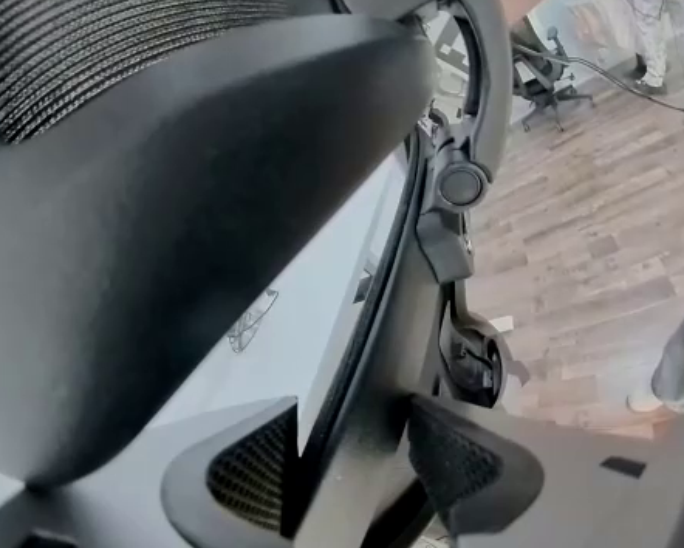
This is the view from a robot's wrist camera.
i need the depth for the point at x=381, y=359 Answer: 0.082 m.
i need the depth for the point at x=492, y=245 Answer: 1.284 m.
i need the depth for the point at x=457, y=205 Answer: 0.102 m.
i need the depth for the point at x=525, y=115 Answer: 1.581 m.
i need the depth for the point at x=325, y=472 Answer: 0.063 m.
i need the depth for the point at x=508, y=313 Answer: 0.969 m.
